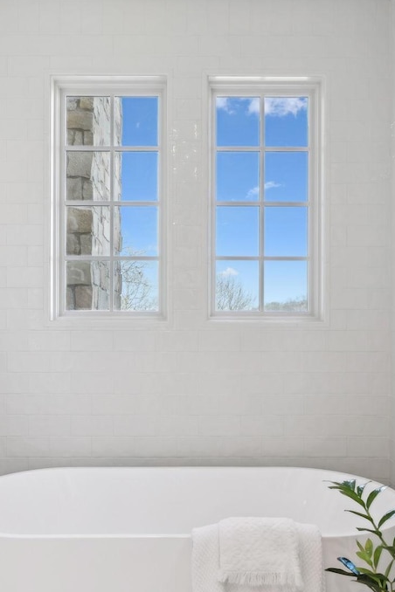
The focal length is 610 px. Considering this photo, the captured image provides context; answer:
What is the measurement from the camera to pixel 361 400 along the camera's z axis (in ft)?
10.1

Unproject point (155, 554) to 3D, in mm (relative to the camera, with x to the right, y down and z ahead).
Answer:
(-142, 869, 1972)

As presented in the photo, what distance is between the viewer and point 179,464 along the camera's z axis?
305 cm

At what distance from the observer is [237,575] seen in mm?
1920

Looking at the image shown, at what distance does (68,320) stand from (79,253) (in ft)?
1.28

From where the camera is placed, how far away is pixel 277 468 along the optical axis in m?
2.91

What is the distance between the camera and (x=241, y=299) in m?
3.25

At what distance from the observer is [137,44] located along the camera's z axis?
10.3 feet

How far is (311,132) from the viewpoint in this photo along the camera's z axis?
3.31 m

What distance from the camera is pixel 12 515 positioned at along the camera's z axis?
8.82 ft

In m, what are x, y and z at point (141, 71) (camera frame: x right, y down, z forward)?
(-0.28, -1.12, 3.14)

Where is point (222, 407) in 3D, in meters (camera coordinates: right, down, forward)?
(0.13, 0.57, 3.07)

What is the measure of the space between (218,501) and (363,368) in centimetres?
100

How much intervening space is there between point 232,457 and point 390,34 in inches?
90.0

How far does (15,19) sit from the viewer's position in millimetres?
3139

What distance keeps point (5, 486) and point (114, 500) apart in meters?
0.52

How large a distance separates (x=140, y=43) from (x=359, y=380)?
203cm

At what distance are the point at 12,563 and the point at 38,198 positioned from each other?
5.93 ft
